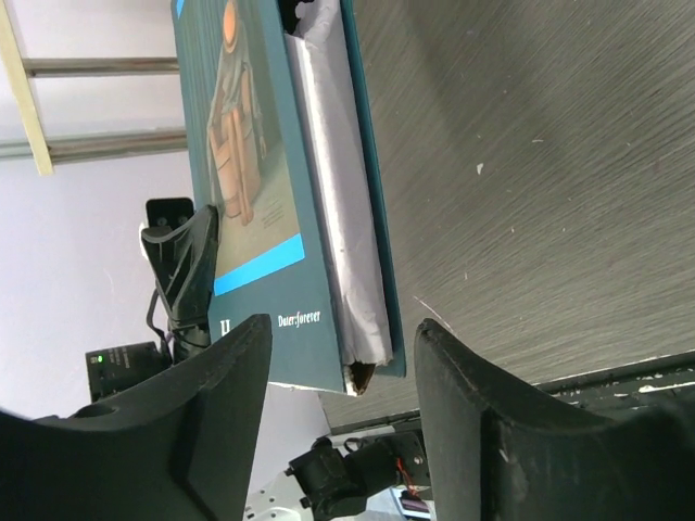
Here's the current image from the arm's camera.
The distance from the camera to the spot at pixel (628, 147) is 0.300 metres.
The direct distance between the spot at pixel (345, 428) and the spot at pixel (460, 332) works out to 0.431 metres.
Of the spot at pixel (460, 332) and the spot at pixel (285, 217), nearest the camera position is the spot at pixel (285, 217).
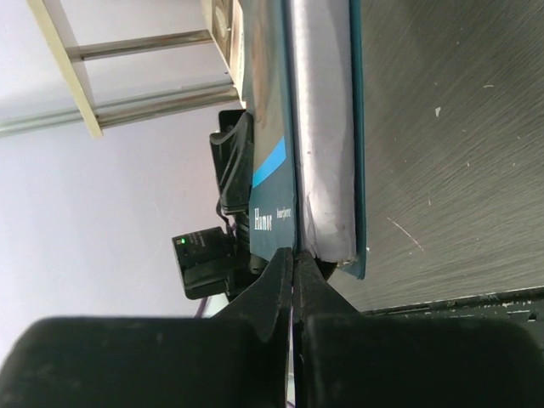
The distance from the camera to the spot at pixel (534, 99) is 0.267 metres.
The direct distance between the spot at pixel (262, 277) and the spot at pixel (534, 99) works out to 0.279 metres.
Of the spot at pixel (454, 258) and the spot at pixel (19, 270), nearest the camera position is the spot at pixel (454, 258).
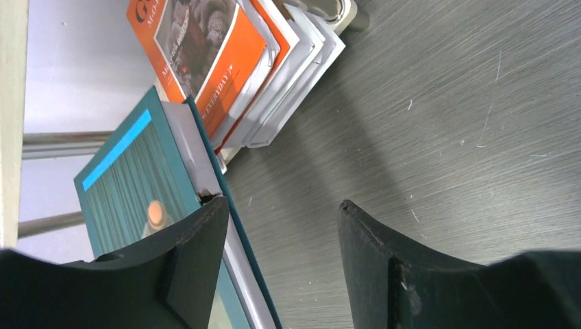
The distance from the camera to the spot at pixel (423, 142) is 0.351 metres.
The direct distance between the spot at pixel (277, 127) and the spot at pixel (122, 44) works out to 0.396 metres.
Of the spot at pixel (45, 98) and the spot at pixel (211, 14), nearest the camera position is the spot at pixel (211, 14).
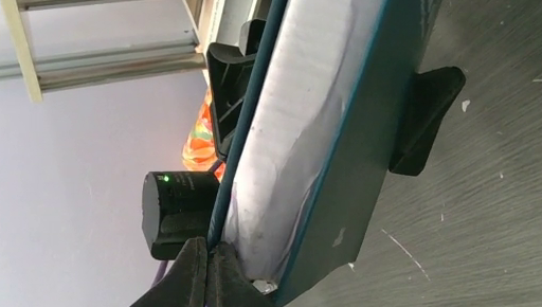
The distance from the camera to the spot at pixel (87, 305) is 0.820 metres.
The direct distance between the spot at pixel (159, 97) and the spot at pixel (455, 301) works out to 0.772 metres.
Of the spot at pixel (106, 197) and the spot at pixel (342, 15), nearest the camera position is the spot at pixel (342, 15).
